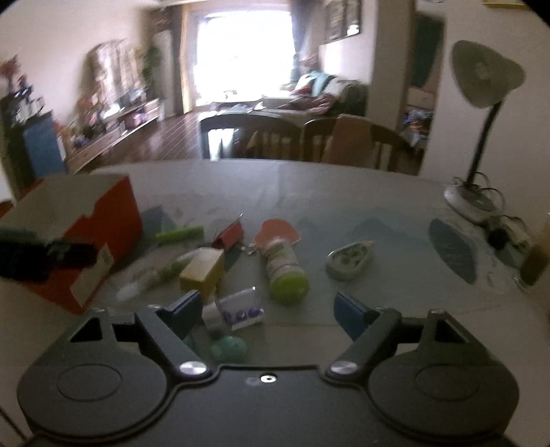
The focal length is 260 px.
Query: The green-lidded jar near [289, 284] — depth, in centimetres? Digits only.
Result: 30.5
